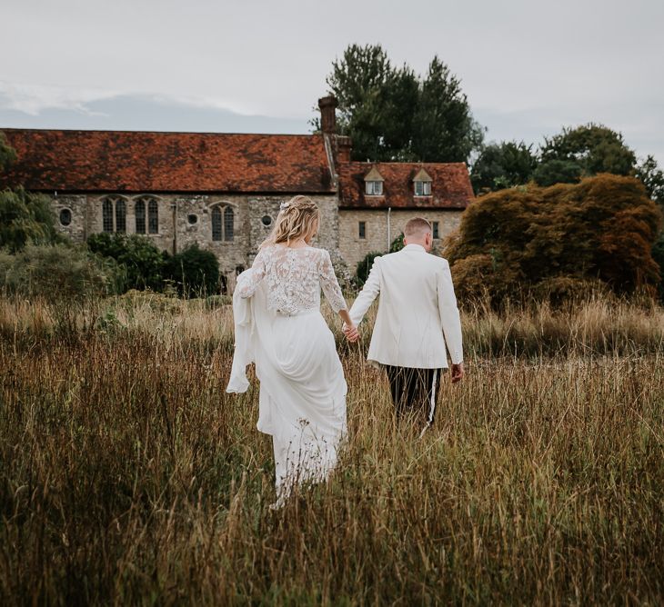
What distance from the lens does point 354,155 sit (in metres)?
51.0

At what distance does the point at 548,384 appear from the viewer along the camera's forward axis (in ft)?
18.7

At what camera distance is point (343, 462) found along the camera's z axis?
12.3 ft

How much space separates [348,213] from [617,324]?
1131 inches

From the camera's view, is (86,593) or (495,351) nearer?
(86,593)

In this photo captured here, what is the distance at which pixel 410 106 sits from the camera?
5288 cm

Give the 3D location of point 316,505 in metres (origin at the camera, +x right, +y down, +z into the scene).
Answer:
(-0.07, 0.94, 3.17)

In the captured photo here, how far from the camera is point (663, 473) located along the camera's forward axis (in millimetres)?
3863

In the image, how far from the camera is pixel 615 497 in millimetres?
3479

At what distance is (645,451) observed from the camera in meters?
4.16

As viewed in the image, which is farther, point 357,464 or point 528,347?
point 528,347

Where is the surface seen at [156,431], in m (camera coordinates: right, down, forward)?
(-1.10, 0.81, 4.31)

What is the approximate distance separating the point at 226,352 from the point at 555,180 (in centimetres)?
4332

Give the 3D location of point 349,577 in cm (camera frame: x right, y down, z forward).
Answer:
(7, 108, 268)

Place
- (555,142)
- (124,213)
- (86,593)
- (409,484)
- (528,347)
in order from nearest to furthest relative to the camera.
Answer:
1. (86,593)
2. (409,484)
3. (528,347)
4. (124,213)
5. (555,142)

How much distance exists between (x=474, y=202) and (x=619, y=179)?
119 inches

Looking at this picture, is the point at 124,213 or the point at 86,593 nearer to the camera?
the point at 86,593

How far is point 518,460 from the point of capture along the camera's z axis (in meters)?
3.71

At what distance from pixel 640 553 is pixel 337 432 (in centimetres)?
192

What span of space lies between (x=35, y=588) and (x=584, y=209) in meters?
13.3

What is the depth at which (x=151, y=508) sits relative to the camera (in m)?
3.37

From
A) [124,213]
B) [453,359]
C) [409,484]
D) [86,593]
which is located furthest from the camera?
[124,213]

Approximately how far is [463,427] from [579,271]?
994 centimetres
